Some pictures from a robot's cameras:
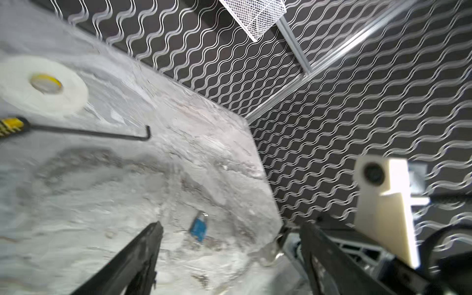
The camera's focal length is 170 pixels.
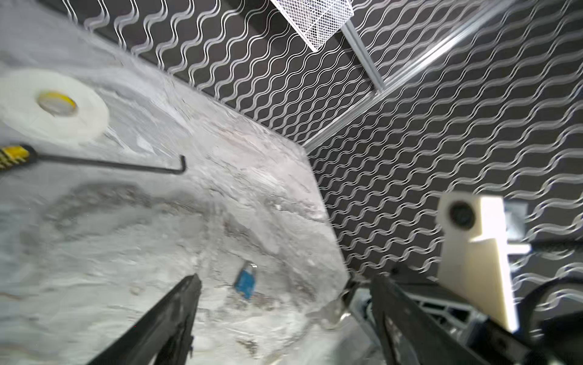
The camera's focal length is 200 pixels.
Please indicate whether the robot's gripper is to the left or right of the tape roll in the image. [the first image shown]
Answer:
right
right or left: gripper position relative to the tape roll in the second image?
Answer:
right
